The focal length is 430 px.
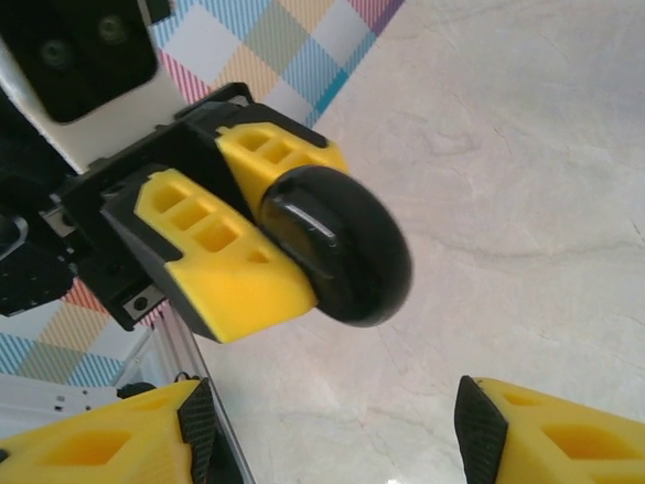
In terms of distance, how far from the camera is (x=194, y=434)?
3.24 inches

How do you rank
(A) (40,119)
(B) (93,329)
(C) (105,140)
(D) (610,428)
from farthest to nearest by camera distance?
(B) (93,329) > (C) (105,140) > (A) (40,119) > (D) (610,428)

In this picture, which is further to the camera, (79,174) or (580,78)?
(580,78)

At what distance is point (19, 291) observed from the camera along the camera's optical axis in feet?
0.826

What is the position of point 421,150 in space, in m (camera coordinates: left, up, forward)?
(-0.127, 0.117, 0.551)

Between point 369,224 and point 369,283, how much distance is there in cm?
1.5

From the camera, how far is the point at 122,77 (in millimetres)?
140

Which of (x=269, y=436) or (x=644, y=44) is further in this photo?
(x=269, y=436)

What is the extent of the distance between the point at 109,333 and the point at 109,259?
730 mm

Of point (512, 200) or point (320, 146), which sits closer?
point (320, 146)

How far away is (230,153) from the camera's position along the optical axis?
147 millimetres

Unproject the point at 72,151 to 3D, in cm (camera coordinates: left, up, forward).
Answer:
(8.4, 3.1, 14.6)

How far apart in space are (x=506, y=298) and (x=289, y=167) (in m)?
0.324

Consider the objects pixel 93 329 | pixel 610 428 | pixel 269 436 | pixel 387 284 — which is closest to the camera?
pixel 610 428

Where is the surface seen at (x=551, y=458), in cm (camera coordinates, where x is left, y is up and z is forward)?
(-3.2, -3.0, 5.9)

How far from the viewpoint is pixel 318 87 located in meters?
0.787

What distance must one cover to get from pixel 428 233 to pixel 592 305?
184 millimetres

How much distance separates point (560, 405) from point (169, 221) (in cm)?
10.6

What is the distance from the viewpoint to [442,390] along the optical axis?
1.321 ft

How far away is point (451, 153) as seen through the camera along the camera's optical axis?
516mm

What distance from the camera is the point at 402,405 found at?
1.388 ft

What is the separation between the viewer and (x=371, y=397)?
450 millimetres

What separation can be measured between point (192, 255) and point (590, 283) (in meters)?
0.352
